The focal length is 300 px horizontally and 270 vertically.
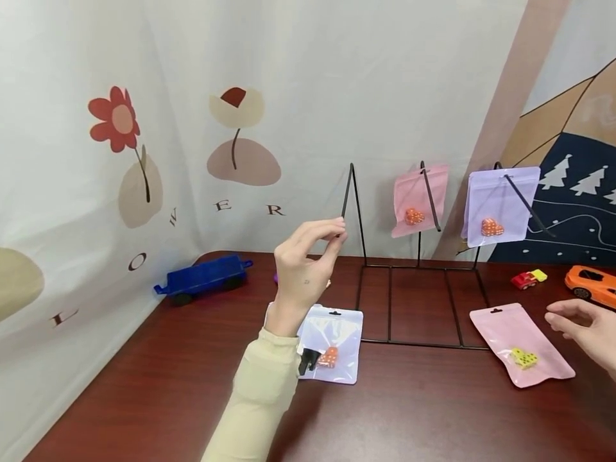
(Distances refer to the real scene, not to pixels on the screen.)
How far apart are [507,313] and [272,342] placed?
1.400 feet

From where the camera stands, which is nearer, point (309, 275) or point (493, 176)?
point (309, 275)

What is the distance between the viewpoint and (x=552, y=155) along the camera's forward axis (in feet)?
1.532

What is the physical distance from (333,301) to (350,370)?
15.6 cm

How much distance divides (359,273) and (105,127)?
1.664ft

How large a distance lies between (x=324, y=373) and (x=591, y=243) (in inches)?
23.74

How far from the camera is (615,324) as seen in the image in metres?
0.330

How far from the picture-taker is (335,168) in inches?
21.94

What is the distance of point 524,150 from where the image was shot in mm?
469

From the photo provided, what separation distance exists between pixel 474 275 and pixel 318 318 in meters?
0.349

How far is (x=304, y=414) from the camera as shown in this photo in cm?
44.3

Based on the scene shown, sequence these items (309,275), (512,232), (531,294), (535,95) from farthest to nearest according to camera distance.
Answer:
(531,294)
(512,232)
(535,95)
(309,275)

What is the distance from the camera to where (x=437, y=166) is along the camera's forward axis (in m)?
0.475

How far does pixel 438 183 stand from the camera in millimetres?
485

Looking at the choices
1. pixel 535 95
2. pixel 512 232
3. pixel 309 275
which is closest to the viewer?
pixel 309 275

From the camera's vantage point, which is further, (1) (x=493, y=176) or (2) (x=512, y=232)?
(2) (x=512, y=232)

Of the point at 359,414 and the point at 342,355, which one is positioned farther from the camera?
the point at 342,355

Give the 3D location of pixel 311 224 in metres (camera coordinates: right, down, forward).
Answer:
(0.004, -0.009, 0.356)

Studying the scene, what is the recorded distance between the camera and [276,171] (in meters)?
0.604

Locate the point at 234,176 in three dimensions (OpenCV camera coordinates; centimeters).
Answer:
(-14.5, -12.2, 63.8)

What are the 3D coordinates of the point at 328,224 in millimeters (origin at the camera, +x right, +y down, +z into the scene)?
(25, -8, 351)

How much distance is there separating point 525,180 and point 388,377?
39.8 centimetres

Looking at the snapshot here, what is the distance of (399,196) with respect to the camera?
487 mm
